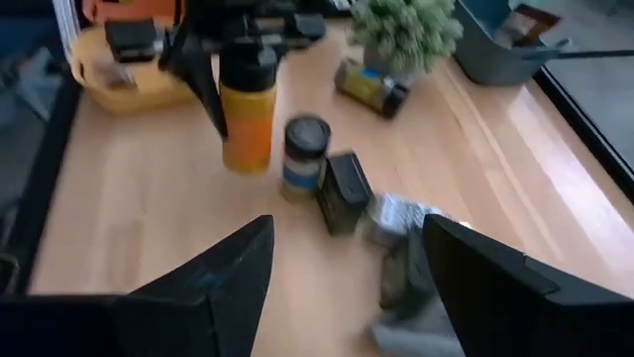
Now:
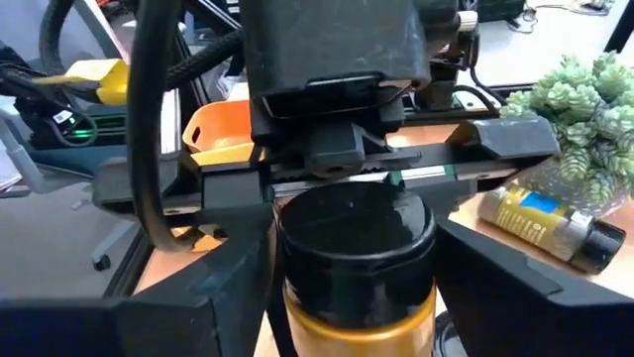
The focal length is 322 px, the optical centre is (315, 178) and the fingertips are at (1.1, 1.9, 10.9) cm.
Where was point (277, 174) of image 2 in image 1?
[205, 37]
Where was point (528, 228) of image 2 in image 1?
[362, 91]
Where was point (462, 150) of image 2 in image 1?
[288, 29]
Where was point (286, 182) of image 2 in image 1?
[210, 40]
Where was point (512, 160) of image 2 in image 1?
[309, 36]
